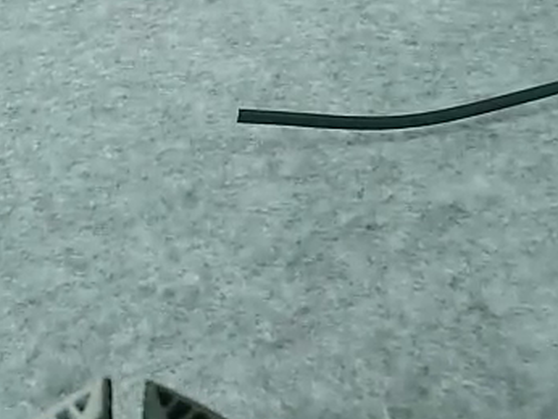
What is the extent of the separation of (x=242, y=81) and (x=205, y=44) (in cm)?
3.3

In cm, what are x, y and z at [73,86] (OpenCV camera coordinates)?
(-8.7, -5.2, 30.6)

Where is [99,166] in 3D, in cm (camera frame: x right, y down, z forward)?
(-6.7, -1.6, 26.9)

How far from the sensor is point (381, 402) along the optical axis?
0.200 meters

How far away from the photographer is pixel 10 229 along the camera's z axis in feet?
0.813

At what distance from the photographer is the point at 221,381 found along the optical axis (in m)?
0.202

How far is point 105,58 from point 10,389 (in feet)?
0.545

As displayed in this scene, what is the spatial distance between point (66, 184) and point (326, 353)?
4.64 inches

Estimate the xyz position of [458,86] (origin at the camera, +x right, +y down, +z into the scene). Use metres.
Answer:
(0.065, -0.045, 0.290)

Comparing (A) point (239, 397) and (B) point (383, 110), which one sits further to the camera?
(B) point (383, 110)

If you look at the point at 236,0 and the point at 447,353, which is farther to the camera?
the point at 236,0

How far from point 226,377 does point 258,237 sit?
5.3 cm

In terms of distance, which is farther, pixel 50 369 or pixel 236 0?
pixel 236 0

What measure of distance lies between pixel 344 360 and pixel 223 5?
0.643ft

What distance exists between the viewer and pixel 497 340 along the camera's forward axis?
0.214m

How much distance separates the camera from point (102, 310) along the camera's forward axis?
0.730 feet

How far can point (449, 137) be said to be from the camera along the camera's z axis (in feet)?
0.866

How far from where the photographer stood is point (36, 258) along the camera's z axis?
238 millimetres

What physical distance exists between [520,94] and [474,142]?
2.5cm

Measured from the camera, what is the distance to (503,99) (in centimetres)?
27.1

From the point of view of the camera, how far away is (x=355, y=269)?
0.745 ft
